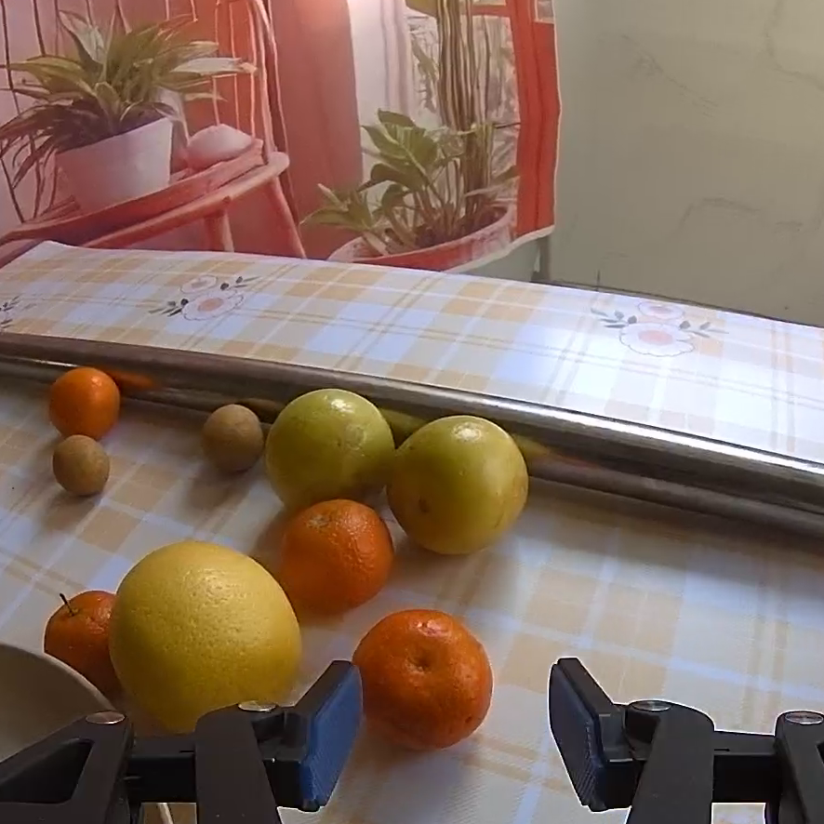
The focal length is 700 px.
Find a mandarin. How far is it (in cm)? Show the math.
Location: (423, 676)
Edge pixels: (409, 609), (442, 749)
Size in the image = √((442 - 409)² + (749 - 609)²) = 144 px
Actual size ≈ 3.9 cm
Depth = focal length · actual size / size in the image = 700 · 3.9 / 144 = 19.0 cm
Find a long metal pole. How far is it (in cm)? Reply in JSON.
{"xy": [581, 430], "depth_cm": 24.6}
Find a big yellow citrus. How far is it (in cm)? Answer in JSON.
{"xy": [205, 634], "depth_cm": 16.9}
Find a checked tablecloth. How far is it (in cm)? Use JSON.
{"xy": [674, 606], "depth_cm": 22.0}
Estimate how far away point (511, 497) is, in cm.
22.4
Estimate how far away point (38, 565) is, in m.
0.25
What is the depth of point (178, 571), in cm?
17.9
